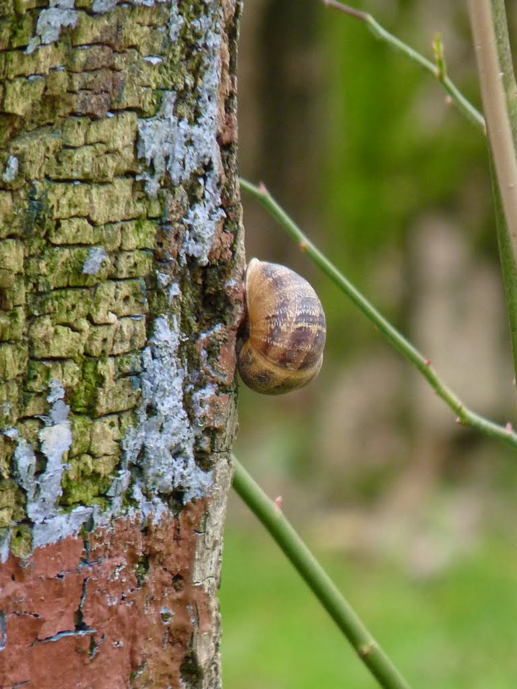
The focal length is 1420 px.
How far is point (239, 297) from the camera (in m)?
0.322
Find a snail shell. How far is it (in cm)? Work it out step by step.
Location: (280, 330)
Opposite edges: (279, 265), (283, 392)
Size in pixels = √((283 − 279)² + (392 − 265)²) = 127 px
Real size ≈ 3.0 cm
Depth = focal length × real size / size in pixels = 1420 × 3.0 / 127 = 33.5 cm
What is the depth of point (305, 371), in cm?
34.8
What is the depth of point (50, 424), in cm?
29.9
